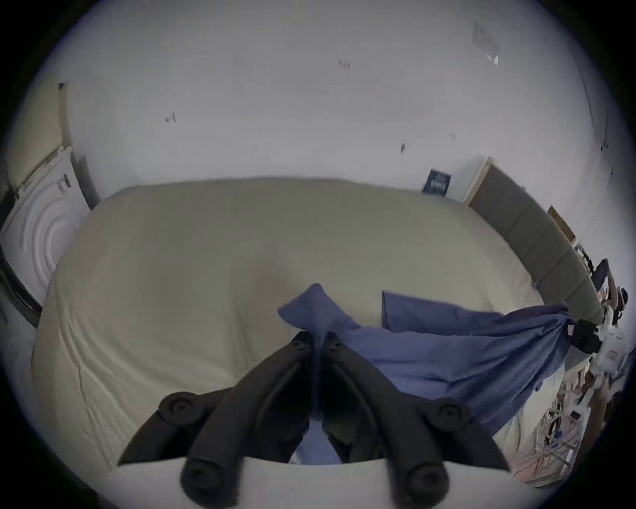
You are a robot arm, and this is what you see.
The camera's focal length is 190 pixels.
Q: whats closer to the camera the spot at pixel [423, 250] or the spot at pixel [467, 234]
A: the spot at pixel [467, 234]
B: the spot at pixel [423, 250]
A: B
Q: whats closer to the camera the spot at pixel [177, 272] or the spot at pixel [191, 322]
A: the spot at pixel [191, 322]
B: the spot at pixel [177, 272]
A: A
Q: whats closer to the camera the spot at pixel [261, 213] or the spot at pixel [167, 244]
A: the spot at pixel [261, 213]
B: the spot at pixel [167, 244]
A: B
Q: Tell me how far into the scene the spot at pixel [412, 279] sits, measured from the camera.
A: 437mm
B: 297mm
A: A
Q: What's the as-the-crow-flies distance from the spot at pixel [467, 234] to the spot at pixel [261, 213]?
A: 824mm
B: 438mm
A: A
Q: How far would I have to move to get from the spot at pixel [423, 250] to the spot at pixel [177, 272] in a straight line?
A: 1068mm
B: 1713mm
C: 665mm
D: 2749mm
A: C
